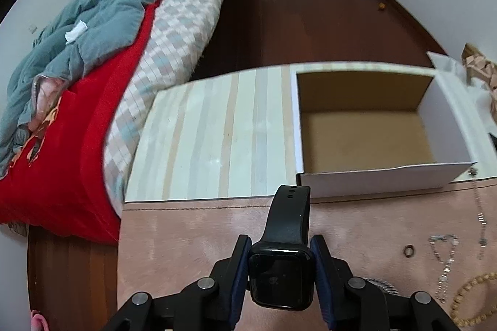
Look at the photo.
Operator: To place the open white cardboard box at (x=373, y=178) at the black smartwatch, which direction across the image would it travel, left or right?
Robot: left
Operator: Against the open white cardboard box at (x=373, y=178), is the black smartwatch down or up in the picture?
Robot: down
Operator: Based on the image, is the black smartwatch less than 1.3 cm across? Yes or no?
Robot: no
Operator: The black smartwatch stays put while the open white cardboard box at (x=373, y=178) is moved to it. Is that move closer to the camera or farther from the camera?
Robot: closer
